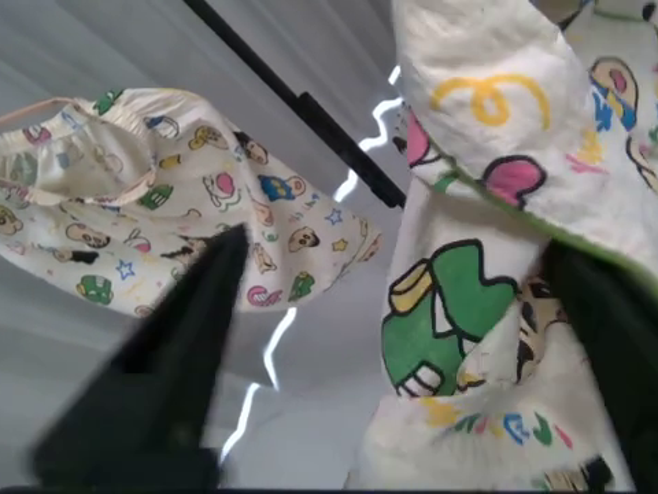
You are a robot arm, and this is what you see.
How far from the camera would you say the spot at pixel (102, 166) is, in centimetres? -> 49.7
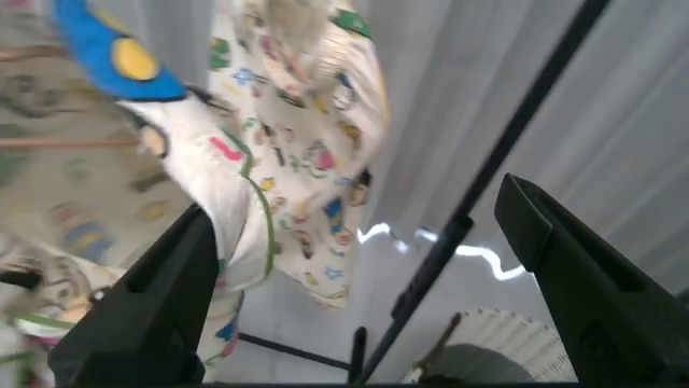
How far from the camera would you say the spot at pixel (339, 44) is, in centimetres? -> 26.5
